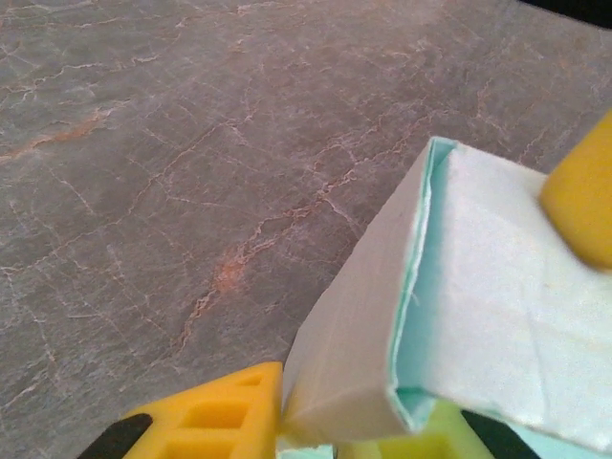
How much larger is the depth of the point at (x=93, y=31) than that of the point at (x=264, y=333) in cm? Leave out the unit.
7.5

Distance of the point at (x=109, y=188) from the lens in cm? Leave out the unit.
15.8

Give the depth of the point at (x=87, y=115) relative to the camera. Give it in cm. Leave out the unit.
17.8

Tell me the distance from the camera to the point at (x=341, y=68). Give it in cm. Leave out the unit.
25.0

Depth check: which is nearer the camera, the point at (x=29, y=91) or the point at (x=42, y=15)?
point at (x=29, y=91)

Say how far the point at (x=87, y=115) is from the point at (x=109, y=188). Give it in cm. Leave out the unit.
4.7

